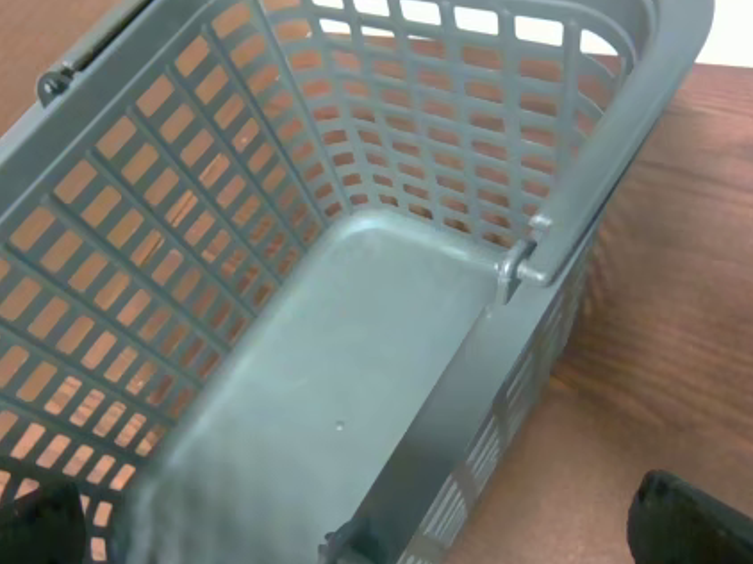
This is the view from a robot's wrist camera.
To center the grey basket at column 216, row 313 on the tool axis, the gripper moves 11.1 centimeters left and 14.5 centimeters down.
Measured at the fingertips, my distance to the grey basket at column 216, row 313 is 38.8 centimeters.
